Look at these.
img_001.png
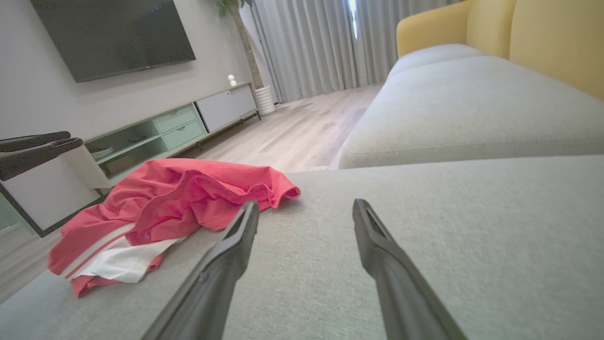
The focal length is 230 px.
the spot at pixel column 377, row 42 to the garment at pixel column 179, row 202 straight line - 11.7 ft
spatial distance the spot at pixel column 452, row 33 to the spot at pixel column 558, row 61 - 5.9 ft
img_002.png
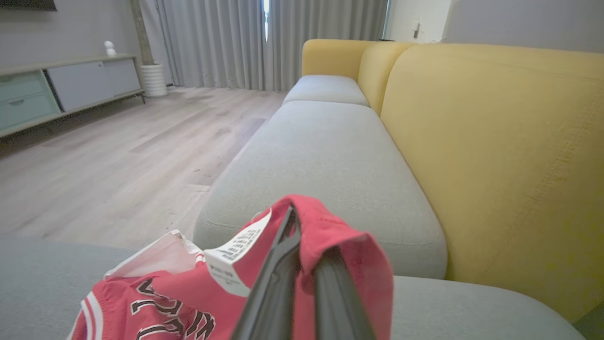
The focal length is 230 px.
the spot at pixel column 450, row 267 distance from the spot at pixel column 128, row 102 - 10.8 ft
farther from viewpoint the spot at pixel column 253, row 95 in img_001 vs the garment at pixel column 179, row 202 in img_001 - The spot at pixel column 253, row 95 in img_001
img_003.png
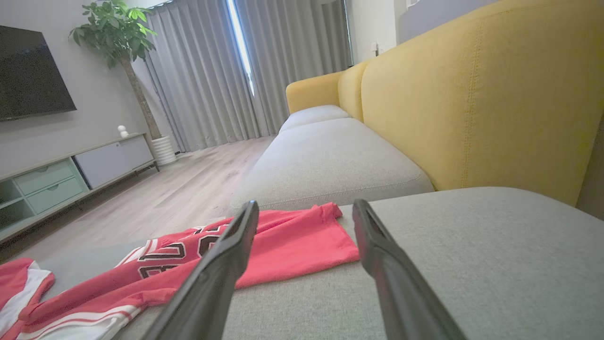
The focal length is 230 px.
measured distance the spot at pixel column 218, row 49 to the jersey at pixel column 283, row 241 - 12.4 ft
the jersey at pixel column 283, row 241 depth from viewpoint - 1.1 ft
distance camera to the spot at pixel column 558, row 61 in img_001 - 2.2 ft
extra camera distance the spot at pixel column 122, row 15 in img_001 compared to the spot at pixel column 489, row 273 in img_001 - 5.7 ft
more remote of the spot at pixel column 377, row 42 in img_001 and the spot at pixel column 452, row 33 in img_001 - The spot at pixel column 377, row 42 in img_001
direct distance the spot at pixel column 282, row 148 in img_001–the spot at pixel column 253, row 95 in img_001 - 5.1 ft
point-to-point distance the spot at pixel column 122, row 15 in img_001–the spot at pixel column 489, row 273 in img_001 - 9.3 ft
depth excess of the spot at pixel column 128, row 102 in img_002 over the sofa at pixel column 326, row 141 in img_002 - 5.8 ft
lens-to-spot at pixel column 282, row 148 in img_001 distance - 6.0 ft
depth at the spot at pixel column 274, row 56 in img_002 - 10.3 ft
